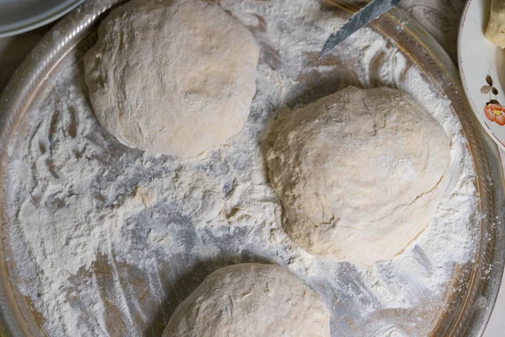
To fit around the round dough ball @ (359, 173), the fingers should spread 14.0 cm.
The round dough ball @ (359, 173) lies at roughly 51.0 cm from the camera.
